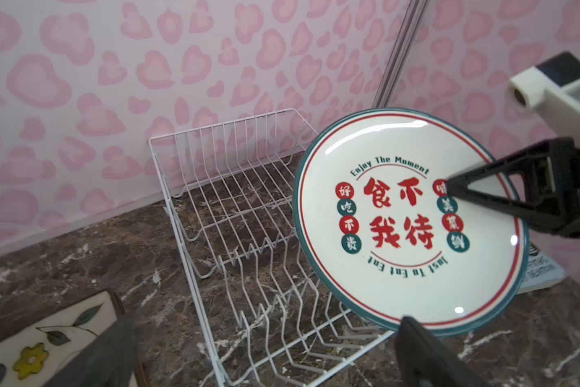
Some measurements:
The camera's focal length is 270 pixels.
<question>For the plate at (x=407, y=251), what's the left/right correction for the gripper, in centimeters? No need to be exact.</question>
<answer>13 right</answer>
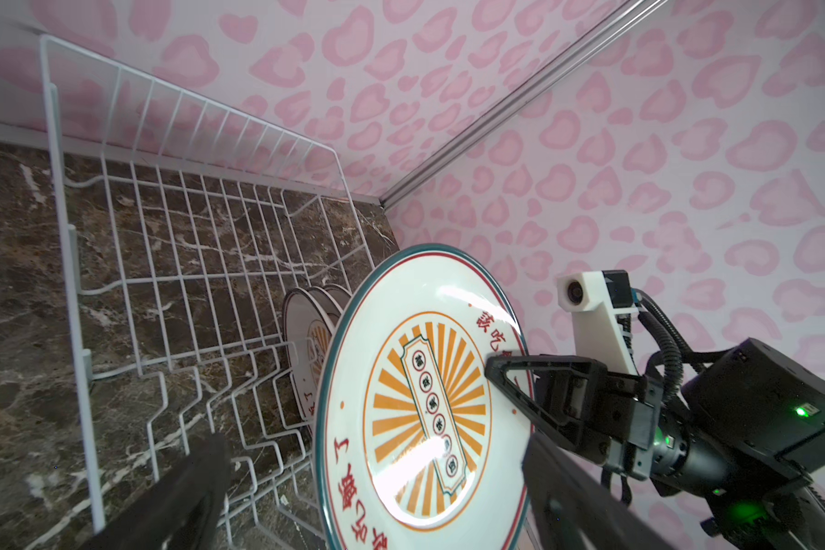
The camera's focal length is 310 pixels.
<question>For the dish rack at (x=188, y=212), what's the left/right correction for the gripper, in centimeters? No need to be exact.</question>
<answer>24 left</answer>
